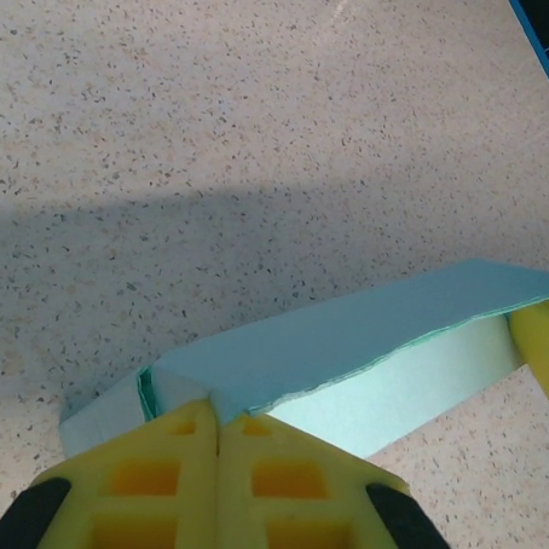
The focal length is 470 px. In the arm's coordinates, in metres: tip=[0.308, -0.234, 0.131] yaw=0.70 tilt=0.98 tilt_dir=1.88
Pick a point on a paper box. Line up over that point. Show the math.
Paper box: at (411, 374)
Where the gripper would land: (74, 442)
Offset right in the picture ≈ 0.076 m
Offset up in the picture ≈ 0.019 m
Picture right, in the arm's axes = (cos(yaw), sin(yaw)) = (cos(0.70), sin(0.70)) = (0.765, 0.644)
Picture up, in the arm's axes = (-sin(yaw), cos(yaw)) = (-0.644, 0.765)
Move = offset right × picture right + offset up × picture up = 0.076 × (0.765, 0.644) + 0.019 × (-0.644, 0.765) = (0.046, 0.063) m
Goal = tip + move = (0.308, -0.234) + (0.046, 0.063) = (0.354, -0.171) m
Distance to move = √(0.046² + 0.063²) = 0.078 m
Lined up already (within 0.02 m)? 0.078 ≥ 0.02, so no
